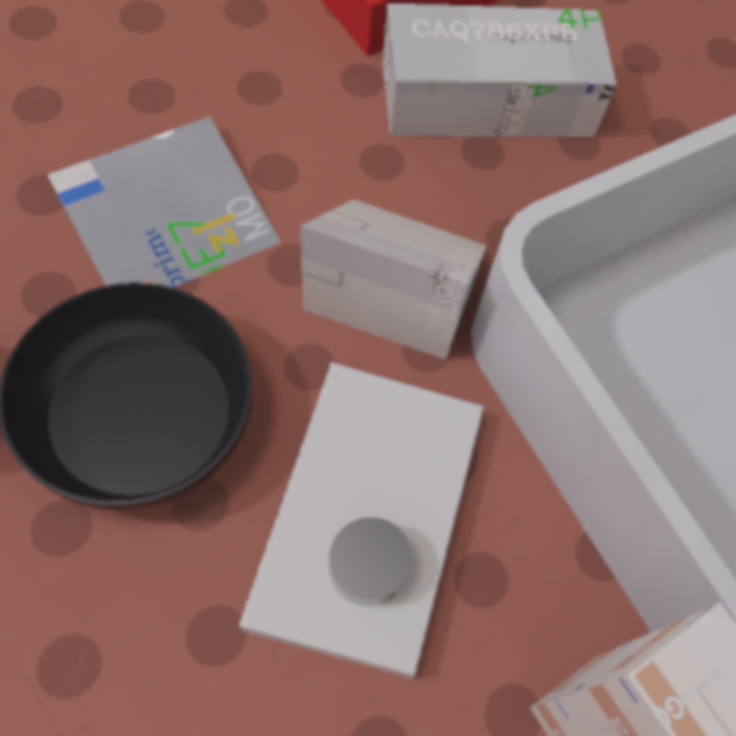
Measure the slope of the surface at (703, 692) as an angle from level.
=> 0 deg
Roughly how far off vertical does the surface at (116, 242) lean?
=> 82 deg
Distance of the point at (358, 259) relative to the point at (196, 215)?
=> 9 centimeters
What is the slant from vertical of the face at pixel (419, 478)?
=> 90 deg
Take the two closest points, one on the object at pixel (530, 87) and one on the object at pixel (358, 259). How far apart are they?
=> 4 centimeters
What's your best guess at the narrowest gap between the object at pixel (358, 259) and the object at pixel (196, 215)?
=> 2 centimeters
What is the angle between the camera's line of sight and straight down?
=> 25 deg
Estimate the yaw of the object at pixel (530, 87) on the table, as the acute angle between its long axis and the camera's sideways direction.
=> 4 deg
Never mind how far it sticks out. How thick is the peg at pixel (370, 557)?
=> 3 centimeters
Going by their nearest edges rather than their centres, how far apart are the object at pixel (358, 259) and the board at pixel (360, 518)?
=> 2 centimeters
